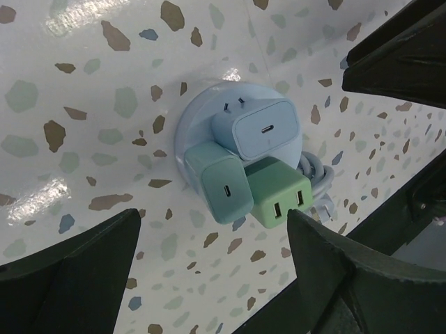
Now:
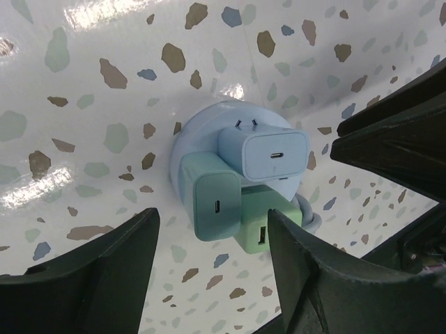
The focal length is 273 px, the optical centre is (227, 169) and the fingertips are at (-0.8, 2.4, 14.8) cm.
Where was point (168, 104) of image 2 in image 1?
[172, 63]
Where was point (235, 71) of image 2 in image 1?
[233, 27]
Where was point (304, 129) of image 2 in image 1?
[305, 83]
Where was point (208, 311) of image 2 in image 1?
[232, 276]
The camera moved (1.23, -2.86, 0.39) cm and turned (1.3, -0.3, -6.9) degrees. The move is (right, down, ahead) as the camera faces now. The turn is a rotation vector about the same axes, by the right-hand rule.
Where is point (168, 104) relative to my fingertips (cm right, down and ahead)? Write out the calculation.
Same point in image 1: (172, 63)
Lens distortion: small
Corrected for the turn = (172, 63) rotated by (-1.3, 0.3, 6.9) degrees = (187, 64)
Disparity in y = 64 − 104 = -40 px
Pixels from centre = 64 − 169 = -105 px
Depth = (focal length × move down − pixels from centre × move ahead) / disparity = (273 × (-2.86) − (-105) × 0.39) / (-40) = (-780.78 − (-40.95)) / (-40) = -739.83 / (-40) = 18.5 cm
Right of the camera = (x − centre x) × depth / focal length = (168 − 227) × 18.5 / 273 = -4.0 cm
Down from the camera = (y − centre y) × depth / focal length = (104 − 169) × 18.5 / 273 = -4.4 cm
Offset = (right, down, depth) − fingertips = (-4.0, -4.4, 18.5) − (-0.8, 2.4, 14.8) = (-3.2, -6.8, 3.7) cm
Is that point where the fingertips would close? no
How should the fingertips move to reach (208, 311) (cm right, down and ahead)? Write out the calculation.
Same point in image 1: (232, 276)
Lens distortion: small
Corrected for the turn = (232, 276) rotated by (-1.3, 0.3, 6.9) degrees = (220, 283)
Disparity in y = 283 − 311 = -28 px
Pixels from centre = 283 − 169 = 114 px
Depth = (focal length × move down − pixels from centre × move ahead) / disparity = (273 × (-2.86) − 114 × 0.39) / (-28) = (-780.78 − 44.46) / (-28) = -825.24 / (-28) = 29.5 cm
Right of the camera ≈ -2.1 cm
Down from the camera ≈ 15.6 cm
Offset = (right, down, depth) − fingertips = (-2.1, 15.6, 29.5) − (-0.8, 2.4, 14.8) = (-1.3, 13.2, 14.7) cm
Is that point where the fingertips would close? no
